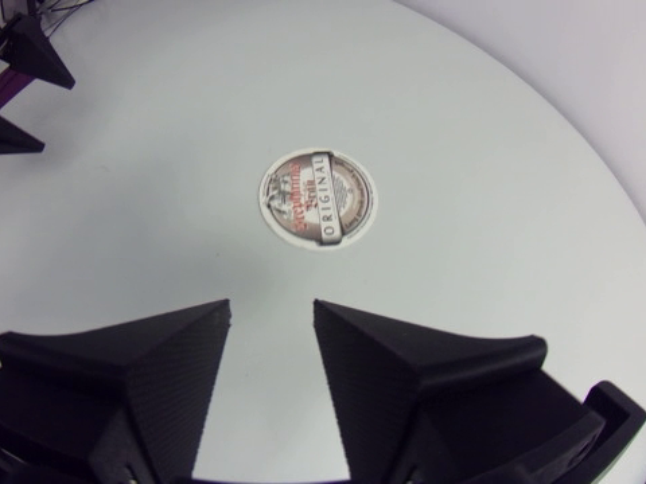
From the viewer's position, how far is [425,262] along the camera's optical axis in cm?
24.5

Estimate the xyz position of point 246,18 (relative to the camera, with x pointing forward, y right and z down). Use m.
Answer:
(0.373, -0.105, -0.349)

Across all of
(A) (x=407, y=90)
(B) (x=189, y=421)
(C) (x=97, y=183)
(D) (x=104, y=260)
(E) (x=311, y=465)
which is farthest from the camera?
(A) (x=407, y=90)

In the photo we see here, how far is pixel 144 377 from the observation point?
0.060 meters

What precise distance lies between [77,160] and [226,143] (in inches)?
7.22

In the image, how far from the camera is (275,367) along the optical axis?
0.672ft

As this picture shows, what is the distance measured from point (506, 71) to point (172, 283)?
1.804 ft

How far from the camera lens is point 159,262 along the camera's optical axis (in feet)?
0.734

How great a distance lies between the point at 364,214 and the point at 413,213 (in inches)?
1.80

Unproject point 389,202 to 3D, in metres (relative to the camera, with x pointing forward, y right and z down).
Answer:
(0.263, 0.059, -0.034)

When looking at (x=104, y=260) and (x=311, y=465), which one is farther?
(x=104, y=260)

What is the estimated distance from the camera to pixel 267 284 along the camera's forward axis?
0.745 feet

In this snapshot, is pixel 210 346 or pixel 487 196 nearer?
pixel 210 346

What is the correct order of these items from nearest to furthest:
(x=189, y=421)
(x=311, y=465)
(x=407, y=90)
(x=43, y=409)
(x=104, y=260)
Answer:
1. (x=43, y=409)
2. (x=189, y=421)
3. (x=311, y=465)
4. (x=104, y=260)
5. (x=407, y=90)

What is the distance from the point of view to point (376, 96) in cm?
31.4

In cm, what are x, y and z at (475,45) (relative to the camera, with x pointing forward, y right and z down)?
(41.7, 29.2, -34.2)

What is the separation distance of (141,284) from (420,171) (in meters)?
0.268

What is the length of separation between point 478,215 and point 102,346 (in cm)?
29.5

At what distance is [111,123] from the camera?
27.7 cm

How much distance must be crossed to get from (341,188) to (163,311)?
0.179 metres

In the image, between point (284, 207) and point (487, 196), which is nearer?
point (284, 207)

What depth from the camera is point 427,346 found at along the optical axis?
0.068m

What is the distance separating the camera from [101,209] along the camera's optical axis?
0.774 ft
